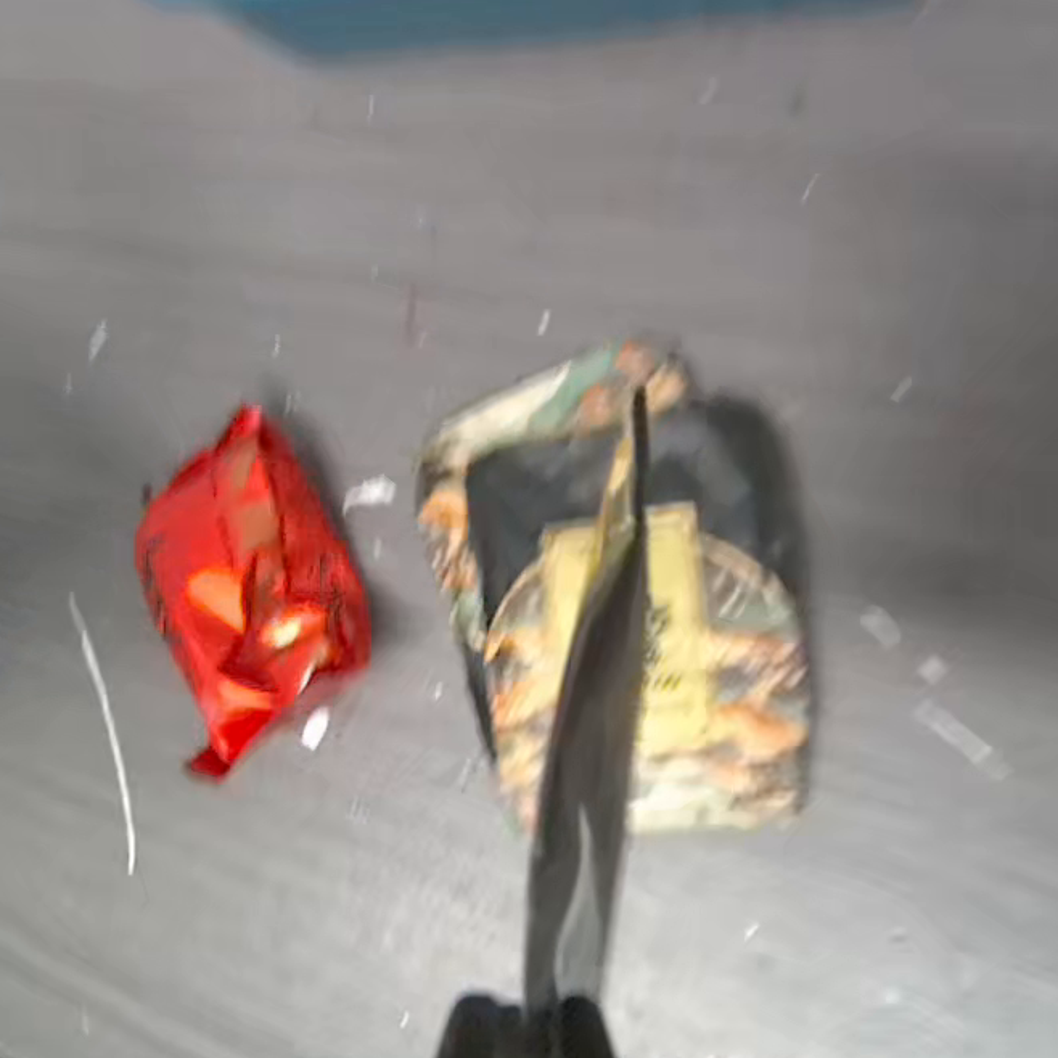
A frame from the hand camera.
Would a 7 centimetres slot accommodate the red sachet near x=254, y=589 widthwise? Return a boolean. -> True
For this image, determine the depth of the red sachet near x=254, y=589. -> I'd say 270 millimetres.
